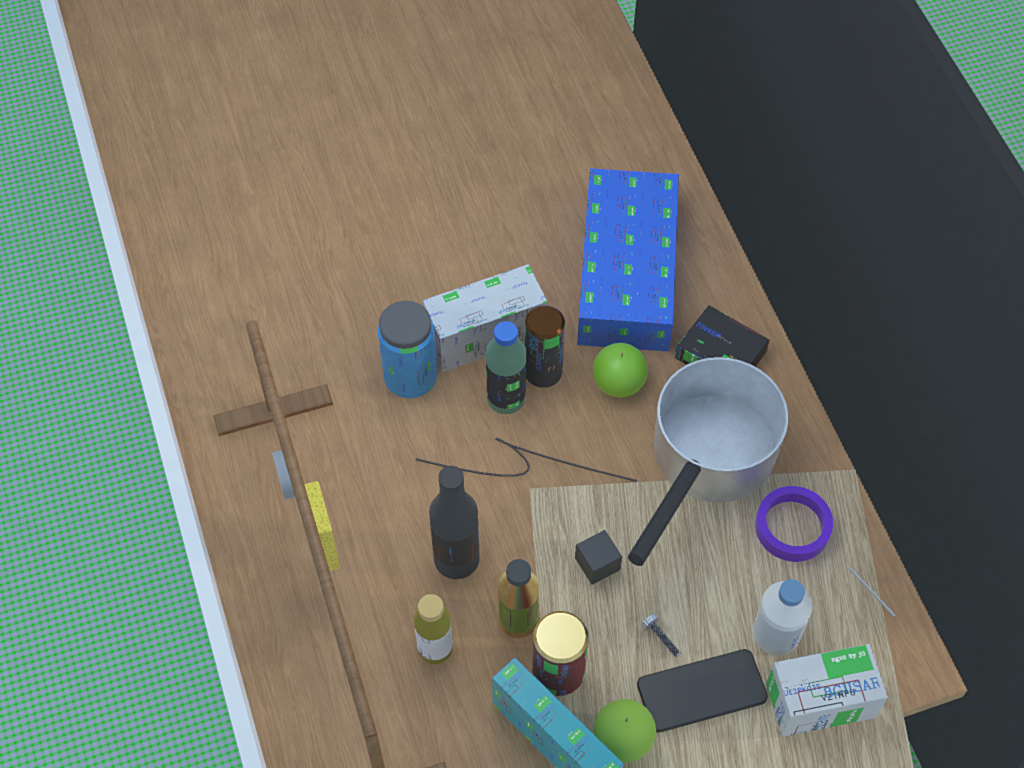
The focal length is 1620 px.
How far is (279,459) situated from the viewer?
6.519 feet

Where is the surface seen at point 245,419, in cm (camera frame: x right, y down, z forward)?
(-36.2, 4.8, 220.4)

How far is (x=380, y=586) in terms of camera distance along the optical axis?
2092 mm

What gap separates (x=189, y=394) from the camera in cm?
223.8

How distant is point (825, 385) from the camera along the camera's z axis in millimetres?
2834

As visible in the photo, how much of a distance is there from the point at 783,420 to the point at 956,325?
0.329 m

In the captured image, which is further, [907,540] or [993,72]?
[993,72]

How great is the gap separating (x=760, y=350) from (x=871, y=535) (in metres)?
0.296

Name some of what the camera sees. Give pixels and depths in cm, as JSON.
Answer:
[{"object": "phone", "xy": [702, 690], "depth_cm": 201.1}]

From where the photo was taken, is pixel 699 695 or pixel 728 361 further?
pixel 728 361

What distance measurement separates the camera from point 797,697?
1.937 metres

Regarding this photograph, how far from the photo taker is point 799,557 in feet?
6.878

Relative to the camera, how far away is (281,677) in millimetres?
2030

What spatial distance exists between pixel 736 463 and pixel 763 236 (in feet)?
2.778

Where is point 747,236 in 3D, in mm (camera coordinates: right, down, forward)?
(436, -273, 3005)

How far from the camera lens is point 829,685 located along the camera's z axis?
194.4 cm

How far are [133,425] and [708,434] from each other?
1.489m

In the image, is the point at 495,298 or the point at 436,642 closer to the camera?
the point at 436,642
